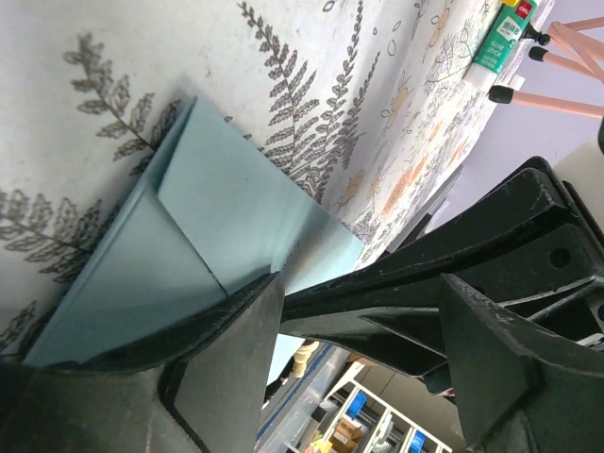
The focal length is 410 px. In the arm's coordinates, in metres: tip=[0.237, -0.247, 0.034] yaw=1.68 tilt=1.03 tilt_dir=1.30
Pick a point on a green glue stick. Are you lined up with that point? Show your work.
Green glue stick: pixel (511, 21)
Going straight down, the gripper lands at: (294, 243)
Gap right in the picture ≈ 0.204 m
Gap up in the picture ≈ -0.044 m (as if seen from straight overhead; perspective puts the point's pixel above the landing spot)
Picture right, in the arm's axes = (cos(yaw), sin(yaw)) = (cos(1.68), sin(1.68)) = (-0.109, 0.994)
Picture up, in the arm's axes = (-sin(yaw), cos(yaw)) = (-0.994, -0.109)
Move = gap right · picture right + gap up · picture up = 0.204 · (-0.109, 0.994) + (-0.044) · (-0.994, -0.109) = (0.021, 0.208) m
Goal = tip + move = (0.237, -0.247) + (0.021, 0.208) = (0.258, -0.039) m
Length of the move = √(0.021² + 0.208²) = 0.209 m
Lined up (within 0.02 m)? 0.209 ≥ 0.02, so no
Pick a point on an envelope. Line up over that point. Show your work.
Envelope: pixel (219, 224)
Going straight down, the gripper lands at: (294, 243)
Gap right in the picture ≈ -0.018 m
Gap up in the picture ≈ 0.055 m
Picture right, in the arm's axes = (cos(yaw), sin(yaw)) = (cos(1.68), sin(1.68)) = (-0.109, 0.994)
Picture up, in the arm's axes = (-sin(yaw), cos(yaw)) = (-0.994, -0.109)
Move = gap right · picture right + gap up · picture up = -0.018 · (-0.109, 0.994) + 0.055 · (-0.994, -0.109) = (-0.053, -0.024) m
Goal = tip + move = (0.237, -0.247) + (-0.053, -0.024) = (0.184, -0.271) m
Length of the move = √((-0.053)² + (-0.024)²) = 0.058 m
Lined up before the move (within 0.02 m)? 0.058 ≥ 0.02, so no
